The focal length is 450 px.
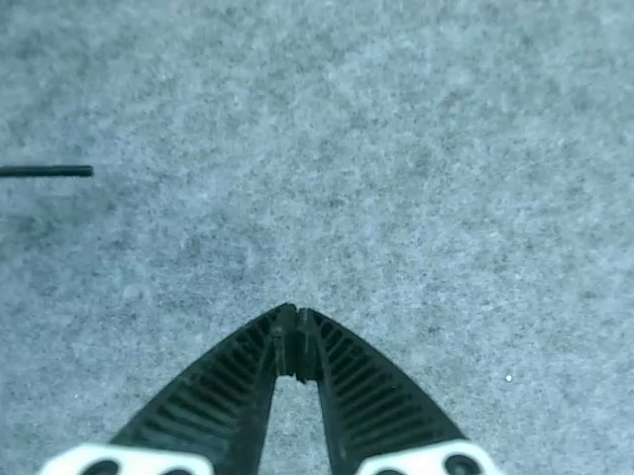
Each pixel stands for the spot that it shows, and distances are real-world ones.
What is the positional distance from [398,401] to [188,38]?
0.119m

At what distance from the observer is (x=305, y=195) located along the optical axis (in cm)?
14.4

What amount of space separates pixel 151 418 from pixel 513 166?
0.122 m

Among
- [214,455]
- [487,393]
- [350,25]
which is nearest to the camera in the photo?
[214,455]

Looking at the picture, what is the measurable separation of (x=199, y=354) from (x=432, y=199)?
0.096 meters

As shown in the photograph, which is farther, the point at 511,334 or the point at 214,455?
the point at 511,334

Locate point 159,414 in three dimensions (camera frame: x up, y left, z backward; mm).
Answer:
(-34, 32, -86)

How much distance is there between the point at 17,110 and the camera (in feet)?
0.467

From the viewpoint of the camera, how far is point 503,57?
5.33 inches

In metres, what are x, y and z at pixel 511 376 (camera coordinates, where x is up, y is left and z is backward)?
(-0.048, -0.063, -0.155)

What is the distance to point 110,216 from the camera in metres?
0.147

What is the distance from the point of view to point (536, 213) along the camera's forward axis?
5.67 inches

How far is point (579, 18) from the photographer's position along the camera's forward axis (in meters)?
0.132

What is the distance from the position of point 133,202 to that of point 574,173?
14.1 centimetres

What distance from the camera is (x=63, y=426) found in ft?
0.534

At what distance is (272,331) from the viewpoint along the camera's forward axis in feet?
0.368

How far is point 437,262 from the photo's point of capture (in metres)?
0.147

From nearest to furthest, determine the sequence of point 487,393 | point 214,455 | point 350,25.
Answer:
point 214,455
point 350,25
point 487,393

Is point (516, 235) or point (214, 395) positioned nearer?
point (214, 395)

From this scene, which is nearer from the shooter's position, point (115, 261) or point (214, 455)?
point (214, 455)

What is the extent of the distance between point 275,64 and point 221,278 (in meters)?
0.071

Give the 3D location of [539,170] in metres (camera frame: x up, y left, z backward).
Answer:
(0.021, -0.067, -0.141)

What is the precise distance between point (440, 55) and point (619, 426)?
0.141 m
